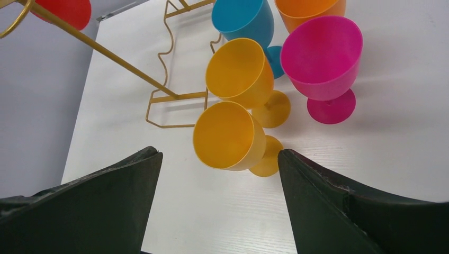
- Pushing the pink cup at (323, 45) away from the blue cup at (242, 17): left or right, camera view?
- Right
- Scanning this photo from top to bottom, which of the blue cup at (242, 17) or the yellow cup at (234, 147) do you reach last?
- The yellow cup
- A horizontal scan of the image sees the blue cup at (242, 17) before the pink cup at (323, 45). At which edge, right or left, does the scan finish?
- Right
